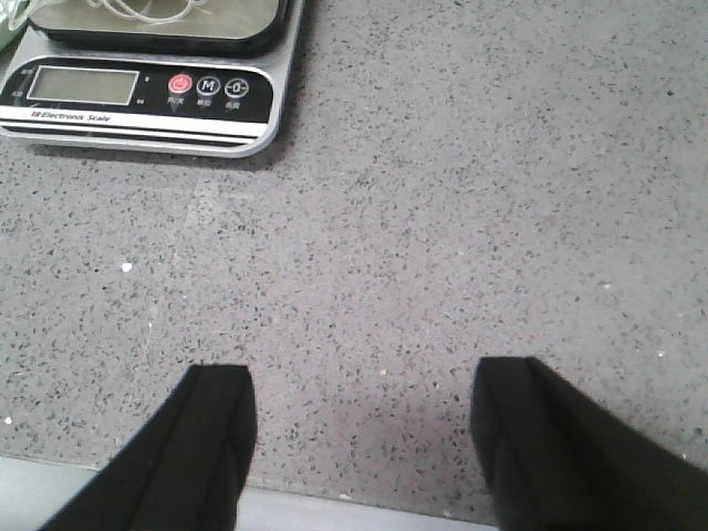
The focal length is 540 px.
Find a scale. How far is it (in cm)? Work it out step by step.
Pixel: (195, 85)
Edge pixels: (152, 24), (152, 151)
Span in pixels = 151 − 24 = 127 px
Actual span ≈ 6.7 cm
Distance = focal length × actual span / span in pixels = 540 × 6.7 / 127 = 28.5 cm
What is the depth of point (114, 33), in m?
0.280
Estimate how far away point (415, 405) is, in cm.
22.9
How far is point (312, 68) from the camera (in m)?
0.310
